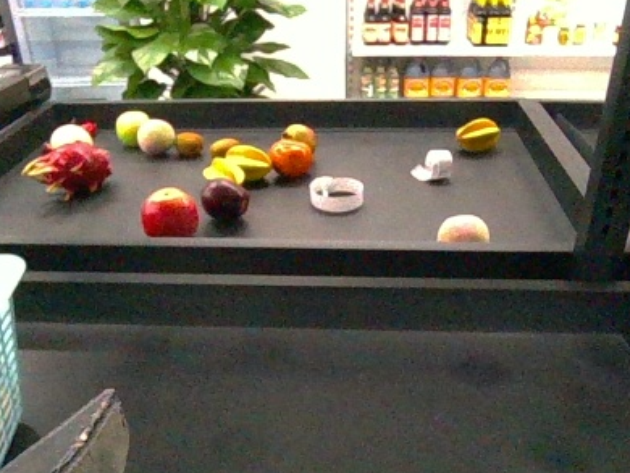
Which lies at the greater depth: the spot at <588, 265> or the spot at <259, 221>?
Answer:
The spot at <259, 221>.
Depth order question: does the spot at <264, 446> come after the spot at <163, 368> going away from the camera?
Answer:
nope
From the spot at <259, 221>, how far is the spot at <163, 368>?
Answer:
I'd say 407 mm.
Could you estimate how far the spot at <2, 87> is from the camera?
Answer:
Close to 1433 mm.
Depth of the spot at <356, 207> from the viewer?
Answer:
The depth is 1178 mm.
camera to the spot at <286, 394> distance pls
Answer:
Its depth is about 745 mm.
